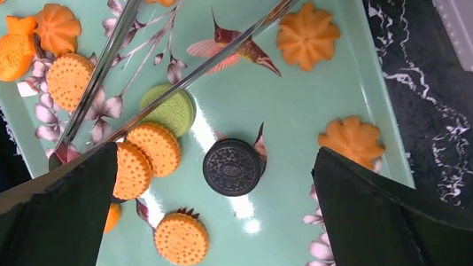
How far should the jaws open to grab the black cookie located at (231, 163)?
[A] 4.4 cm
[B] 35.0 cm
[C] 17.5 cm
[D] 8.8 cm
A
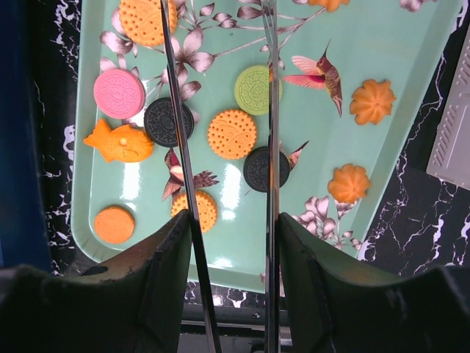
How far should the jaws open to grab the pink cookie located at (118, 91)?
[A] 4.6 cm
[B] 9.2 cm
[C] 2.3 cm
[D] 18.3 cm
A
